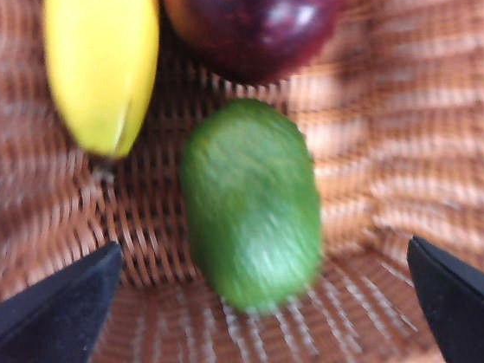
delta to the wicker basket near (403,107) (gripper frame):
right by 2 inches; up by 1 inch; forward by 3 inches
jaws-to-dark maroon fruit near (253,9) translation:
left by 0 inches; up by 3 inches; forward by 1 inch
Euclidean distance to the avocado near (247,171) from fingertips:
1 inch
